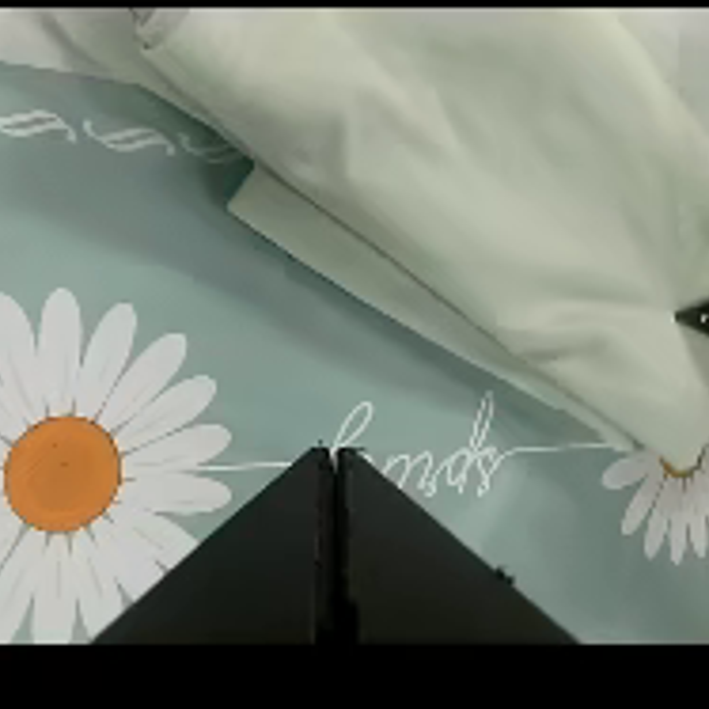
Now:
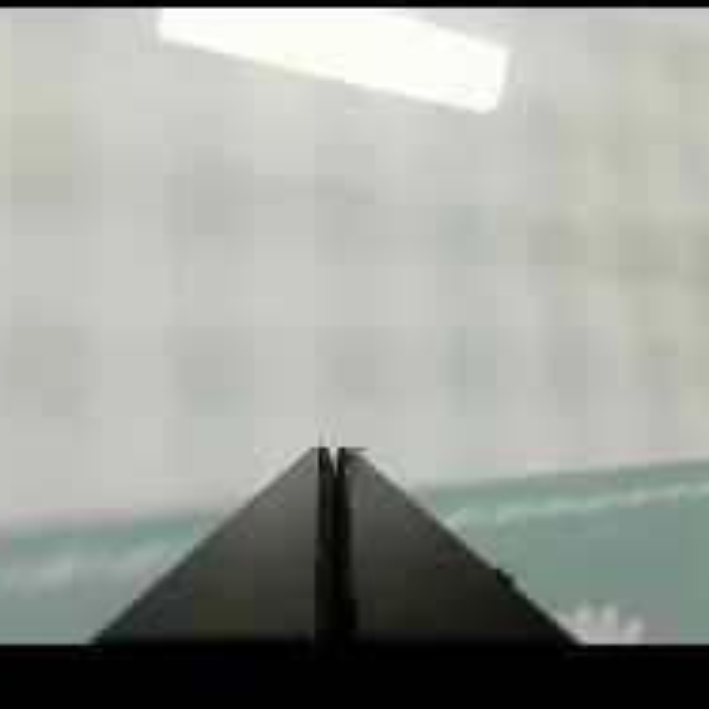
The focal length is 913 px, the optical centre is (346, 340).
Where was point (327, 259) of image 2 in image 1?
out of view
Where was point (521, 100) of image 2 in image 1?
out of view
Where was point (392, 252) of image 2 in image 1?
out of view
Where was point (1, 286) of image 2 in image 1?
out of view
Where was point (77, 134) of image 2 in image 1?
out of view
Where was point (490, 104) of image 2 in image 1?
out of view
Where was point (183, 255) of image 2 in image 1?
out of view
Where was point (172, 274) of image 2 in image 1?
out of view
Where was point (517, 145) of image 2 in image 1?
out of view
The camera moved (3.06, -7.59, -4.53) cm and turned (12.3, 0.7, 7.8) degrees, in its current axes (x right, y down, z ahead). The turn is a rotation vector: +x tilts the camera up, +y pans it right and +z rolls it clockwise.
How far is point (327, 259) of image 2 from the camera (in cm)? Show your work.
Same point in image 1: out of view, so can't triangulate
Estimated depth: about 47.0 cm
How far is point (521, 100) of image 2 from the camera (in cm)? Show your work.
Same point in image 1: out of view, so can't triangulate
Estimated depth: about 57.7 cm
